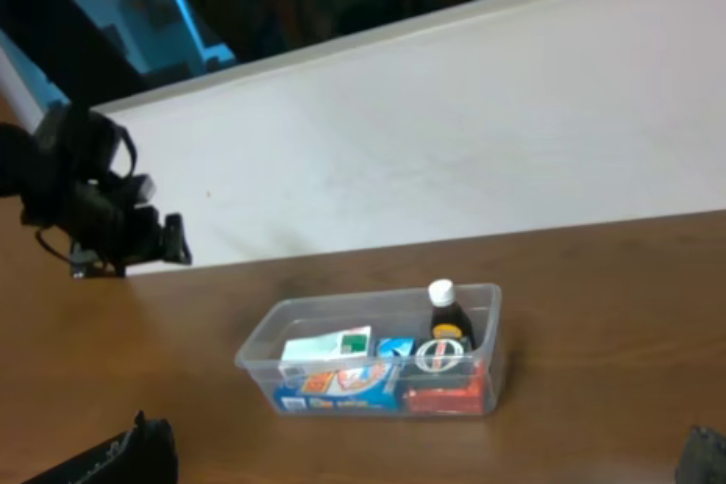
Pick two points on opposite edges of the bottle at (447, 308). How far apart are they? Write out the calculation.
Actual size ≈ 7.2 cm
Edge pixels: (441, 279), (453, 337)
Size in pixels = √((453 - 441)² + (337 - 279)²) = 59 px
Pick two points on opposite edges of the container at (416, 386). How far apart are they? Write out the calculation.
Actual size ≈ 15.4 cm
Edge pixels: (370, 294), (370, 414)
Size in pixels = 414 - 294 = 120 px
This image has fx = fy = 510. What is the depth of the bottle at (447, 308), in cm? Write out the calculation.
Depth = focal length · actual size / size in pixels = 510 · 7.2 / 59 = 62.2 cm
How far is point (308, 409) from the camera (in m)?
0.63
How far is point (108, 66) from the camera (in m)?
1.01
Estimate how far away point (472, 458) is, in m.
0.52
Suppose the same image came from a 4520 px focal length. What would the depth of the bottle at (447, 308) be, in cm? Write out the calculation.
Depth = focal length · actual size / size in pixels = 4520 · 7.2 / 59 = 551.6 cm
